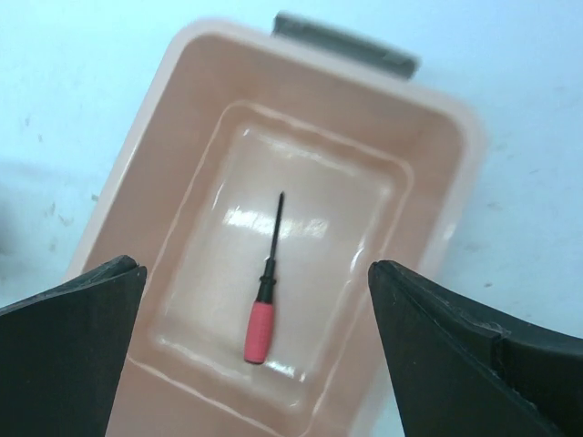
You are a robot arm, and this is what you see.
Operator: What's the range from the camera to the spot at pixel <434, 322>? Reply in plain English.
Robot: Roughly 102 millimeters from the viewpoint.
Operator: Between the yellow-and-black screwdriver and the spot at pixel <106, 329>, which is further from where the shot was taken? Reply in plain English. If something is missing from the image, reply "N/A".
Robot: N/A
Operator: What's the z-distance of the spot at pixel <238, 299> from the camera? Reply in plain English.
Robot: Estimated at 385 millimeters.
Operator: Locate the screwdriver and estimate the distance from the camera (millimeters). If something is missing from the image, reply "N/A".
Robot: <265, 291>, 376 millimeters
